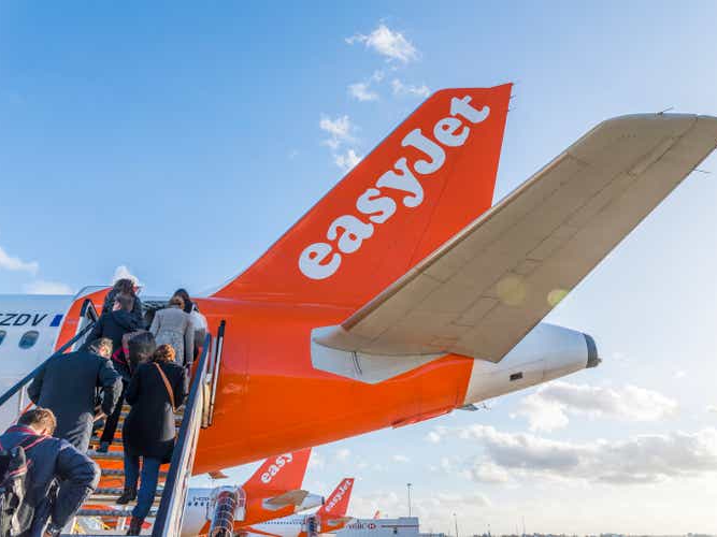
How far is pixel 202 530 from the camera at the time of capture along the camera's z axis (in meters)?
25.4

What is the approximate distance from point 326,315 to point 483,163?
290cm

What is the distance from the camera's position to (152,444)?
14.3 feet

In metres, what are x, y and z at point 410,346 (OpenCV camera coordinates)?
(0.54, 0.81, 5.89)

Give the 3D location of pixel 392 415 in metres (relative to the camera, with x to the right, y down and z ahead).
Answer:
(0.38, 1.62, 6.21)

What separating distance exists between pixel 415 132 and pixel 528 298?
3491 mm

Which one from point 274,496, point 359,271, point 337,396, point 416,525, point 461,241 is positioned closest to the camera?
point 461,241

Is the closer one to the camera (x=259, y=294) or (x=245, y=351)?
(x=245, y=351)

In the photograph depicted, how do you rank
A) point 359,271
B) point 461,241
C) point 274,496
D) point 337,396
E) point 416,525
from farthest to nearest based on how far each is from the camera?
point 416,525 > point 274,496 > point 359,271 > point 337,396 > point 461,241

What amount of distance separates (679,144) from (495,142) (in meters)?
3.81

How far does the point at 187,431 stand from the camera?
401cm

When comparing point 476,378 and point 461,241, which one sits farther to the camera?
point 476,378

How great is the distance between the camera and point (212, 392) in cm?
569

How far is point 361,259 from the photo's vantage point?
728cm

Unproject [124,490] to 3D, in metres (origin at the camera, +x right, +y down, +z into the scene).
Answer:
(-1.88, 1.78, 4.53)

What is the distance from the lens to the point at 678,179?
13.4ft

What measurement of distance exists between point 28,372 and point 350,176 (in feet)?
14.6

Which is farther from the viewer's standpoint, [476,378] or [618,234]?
[476,378]

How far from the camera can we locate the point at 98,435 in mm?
5880

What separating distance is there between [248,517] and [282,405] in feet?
69.2

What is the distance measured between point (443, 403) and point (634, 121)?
3686 millimetres

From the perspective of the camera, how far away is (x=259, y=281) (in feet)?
24.4

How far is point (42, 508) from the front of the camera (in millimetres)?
2826
